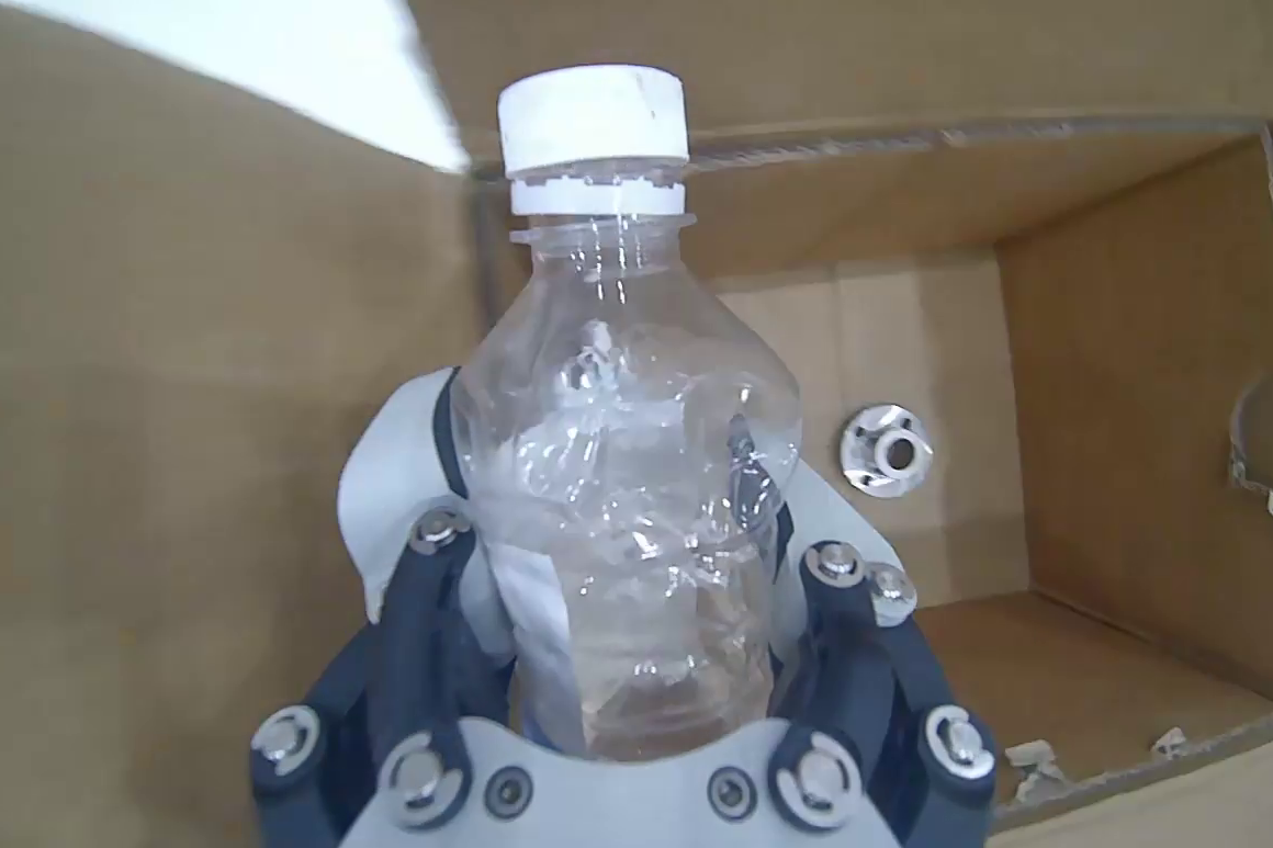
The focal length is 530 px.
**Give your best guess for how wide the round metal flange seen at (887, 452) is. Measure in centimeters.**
5.4 cm

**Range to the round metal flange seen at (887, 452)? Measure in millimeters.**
313 mm

